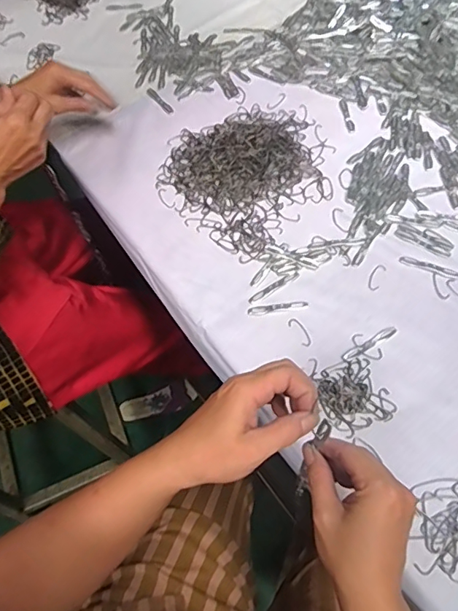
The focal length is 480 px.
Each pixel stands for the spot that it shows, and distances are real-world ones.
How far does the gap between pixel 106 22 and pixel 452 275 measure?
745mm

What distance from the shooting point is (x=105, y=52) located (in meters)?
0.832

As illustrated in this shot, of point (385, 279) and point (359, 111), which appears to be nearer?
point (385, 279)

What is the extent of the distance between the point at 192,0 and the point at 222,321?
66.7 centimetres

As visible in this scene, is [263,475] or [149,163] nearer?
[149,163]

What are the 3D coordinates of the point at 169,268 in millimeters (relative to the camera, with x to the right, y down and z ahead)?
(-75, -46, 609)

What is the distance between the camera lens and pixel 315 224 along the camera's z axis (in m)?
0.624

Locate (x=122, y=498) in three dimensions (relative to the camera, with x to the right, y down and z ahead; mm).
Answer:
(-77, 140, 352)

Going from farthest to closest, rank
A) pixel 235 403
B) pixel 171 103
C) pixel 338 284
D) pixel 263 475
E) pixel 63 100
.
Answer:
pixel 263 475 → pixel 171 103 → pixel 63 100 → pixel 338 284 → pixel 235 403

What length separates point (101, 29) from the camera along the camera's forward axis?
2.852 ft

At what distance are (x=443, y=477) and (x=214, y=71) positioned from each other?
2.185 feet

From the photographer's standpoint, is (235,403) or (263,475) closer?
(235,403)

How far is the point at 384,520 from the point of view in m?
0.325

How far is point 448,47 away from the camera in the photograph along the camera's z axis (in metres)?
0.733

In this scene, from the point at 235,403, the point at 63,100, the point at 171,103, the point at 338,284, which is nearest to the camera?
the point at 235,403

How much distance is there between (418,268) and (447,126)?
0.245 m

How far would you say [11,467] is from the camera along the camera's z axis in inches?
45.77

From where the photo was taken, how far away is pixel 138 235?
64.1cm

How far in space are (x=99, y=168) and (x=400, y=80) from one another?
46.7 cm

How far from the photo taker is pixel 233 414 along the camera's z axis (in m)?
0.345

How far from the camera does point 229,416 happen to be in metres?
0.345

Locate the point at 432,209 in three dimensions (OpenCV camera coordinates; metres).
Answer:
(0.260, -0.122, 0.619)

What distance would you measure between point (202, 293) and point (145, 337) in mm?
229
